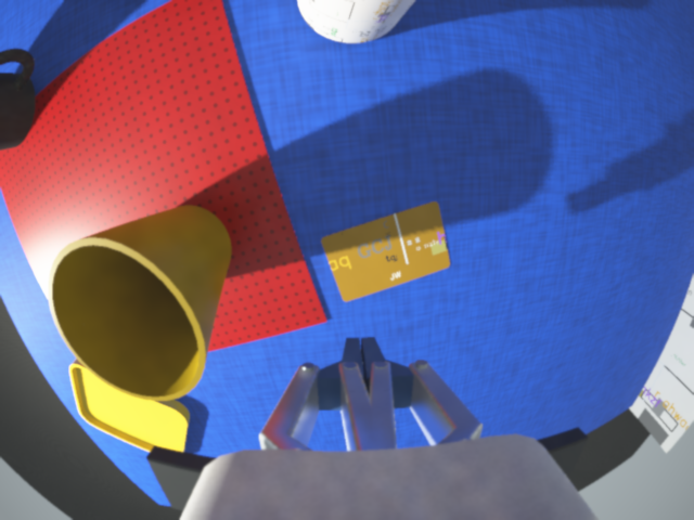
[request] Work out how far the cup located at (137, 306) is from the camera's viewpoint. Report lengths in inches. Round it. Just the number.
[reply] 6
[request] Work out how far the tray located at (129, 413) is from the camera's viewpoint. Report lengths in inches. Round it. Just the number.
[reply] 10
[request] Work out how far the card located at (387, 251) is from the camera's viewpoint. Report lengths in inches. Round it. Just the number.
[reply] 9
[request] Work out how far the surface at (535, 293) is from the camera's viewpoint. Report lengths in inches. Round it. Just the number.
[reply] 10
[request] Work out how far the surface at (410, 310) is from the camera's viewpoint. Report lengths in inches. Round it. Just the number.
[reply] 10
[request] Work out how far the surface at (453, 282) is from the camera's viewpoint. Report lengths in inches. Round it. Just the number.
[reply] 9
